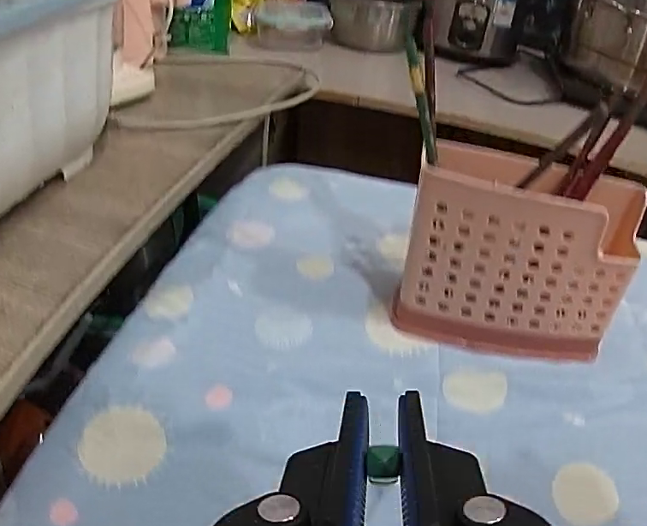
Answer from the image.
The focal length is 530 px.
Q: The surface at (547, 86) vs the green chopstick at (382, 461), which is nearer the lens? Reply in plain English.
A: The green chopstick at (382, 461) is closest.
Q: What distance is there between the green chopstick at (382, 461) and the surface at (531, 336) in mm? Reply in plain English.
A: I'd say 328 mm.
Q: depth from camera for the surface at (165, 462)
Measure in mm. Reply in plain English.
A: It's roughly 315 mm from the lens.
Q: Give the depth of the surface at (531, 336) relative to the camera. Measure in mm. Reply in plain English.
A: Depth: 403 mm.
Q: Measure how far the surface at (133, 174) and the surface at (380, 206) are from each other. Measure in mm. Reply in plain English.
A: Looks like 268 mm.
Q: What's the range from the camera to the surface at (133, 174) in mm? Reply in plain English.
A: The depth is 477 mm.
